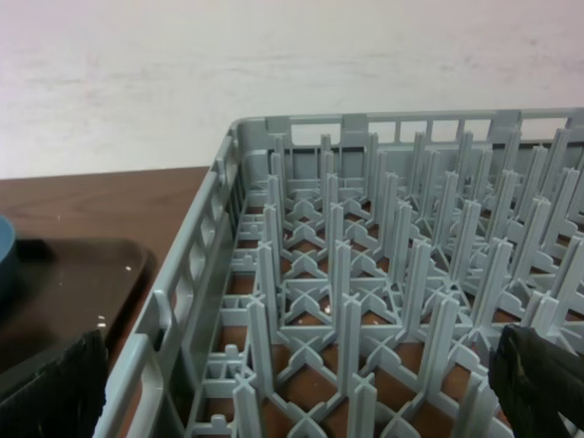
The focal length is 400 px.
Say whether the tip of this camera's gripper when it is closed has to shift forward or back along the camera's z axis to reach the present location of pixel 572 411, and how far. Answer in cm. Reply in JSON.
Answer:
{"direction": "back", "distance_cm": 2.5}

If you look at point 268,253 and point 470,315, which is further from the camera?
point 470,315

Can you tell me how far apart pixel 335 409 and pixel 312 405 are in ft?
0.051

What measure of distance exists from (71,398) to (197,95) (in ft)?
1.731

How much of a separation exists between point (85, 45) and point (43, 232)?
0.822 feet

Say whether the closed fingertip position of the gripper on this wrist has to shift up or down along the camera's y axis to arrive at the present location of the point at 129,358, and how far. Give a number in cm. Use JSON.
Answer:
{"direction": "down", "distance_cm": 2.8}

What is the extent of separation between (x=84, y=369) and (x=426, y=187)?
384 mm

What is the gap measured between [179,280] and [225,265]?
0.116m

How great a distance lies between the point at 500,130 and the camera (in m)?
0.481

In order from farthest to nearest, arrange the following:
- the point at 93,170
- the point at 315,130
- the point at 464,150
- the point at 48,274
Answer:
the point at 93,170 > the point at 315,130 > the point at 464,150 > the point at 48,274

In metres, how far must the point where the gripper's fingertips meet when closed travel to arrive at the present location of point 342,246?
0.169

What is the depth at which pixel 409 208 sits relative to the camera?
0.300 m

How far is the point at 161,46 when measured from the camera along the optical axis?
522 mm

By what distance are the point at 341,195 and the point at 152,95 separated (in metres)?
0.300

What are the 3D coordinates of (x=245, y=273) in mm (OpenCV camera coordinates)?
(-44, 51, 377)

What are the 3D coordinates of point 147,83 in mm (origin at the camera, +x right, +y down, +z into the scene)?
(-199, -188, 543)

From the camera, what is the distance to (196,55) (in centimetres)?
53.1

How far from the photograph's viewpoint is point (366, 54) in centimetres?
54.7

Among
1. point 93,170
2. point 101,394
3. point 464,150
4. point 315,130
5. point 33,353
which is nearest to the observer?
point 101,394

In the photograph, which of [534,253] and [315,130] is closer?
[534,253]

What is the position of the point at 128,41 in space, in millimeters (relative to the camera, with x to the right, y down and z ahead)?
(-215, -233, 516)

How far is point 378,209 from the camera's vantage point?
0.431 m

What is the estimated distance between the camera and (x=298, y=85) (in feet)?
1.841

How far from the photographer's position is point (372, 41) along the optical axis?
0.539m

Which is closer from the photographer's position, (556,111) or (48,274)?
(48,274)

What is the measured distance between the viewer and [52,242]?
41.7 centimetres

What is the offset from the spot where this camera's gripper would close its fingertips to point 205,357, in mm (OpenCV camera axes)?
(-60, 61, 179)
